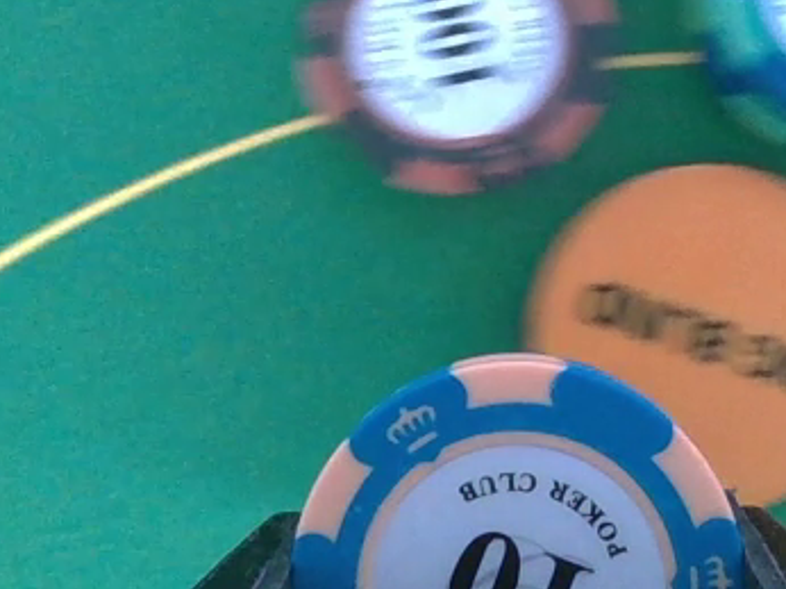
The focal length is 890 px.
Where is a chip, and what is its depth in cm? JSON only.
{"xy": [521, 587], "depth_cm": 7.7}
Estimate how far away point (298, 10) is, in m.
0.125
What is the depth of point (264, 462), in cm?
12.4
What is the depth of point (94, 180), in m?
0.124
